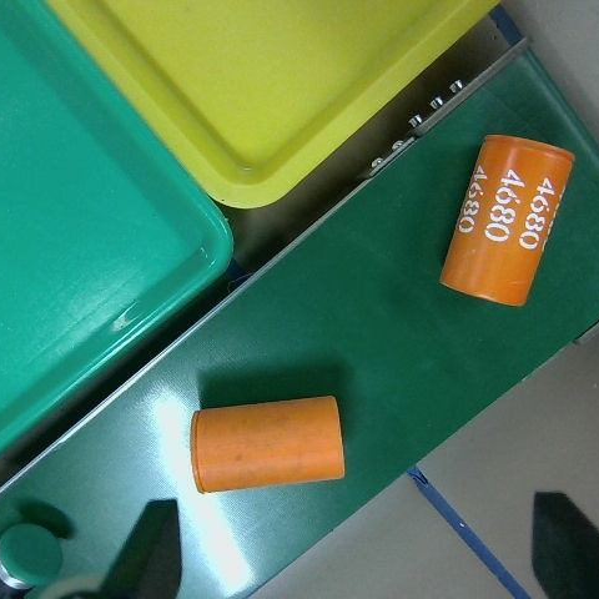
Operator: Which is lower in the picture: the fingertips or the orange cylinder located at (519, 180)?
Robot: The fingertips are lower in the picture.
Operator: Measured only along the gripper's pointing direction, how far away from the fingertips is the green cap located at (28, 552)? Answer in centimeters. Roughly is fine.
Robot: Only counting the approach direction, the green cap located at (28, 552) is forward of the fingertip plane by 17 centimeters.
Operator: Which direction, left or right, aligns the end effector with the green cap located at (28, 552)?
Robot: The green cap located at (28, 552) is positioned to the gripper's left.
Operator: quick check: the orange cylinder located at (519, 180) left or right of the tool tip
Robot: The orange cylinder located at (519, 180) is positioned to the gripper's right.
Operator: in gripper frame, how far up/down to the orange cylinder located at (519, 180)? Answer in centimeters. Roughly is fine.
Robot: The up/down move of the end effector in its own frame that lines it up with the orange cylinder located at (519, 180) is 10 centimeters up.
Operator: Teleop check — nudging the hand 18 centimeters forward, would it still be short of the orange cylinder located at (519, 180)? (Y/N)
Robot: N.
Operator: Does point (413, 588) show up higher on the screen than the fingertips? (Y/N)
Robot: N.
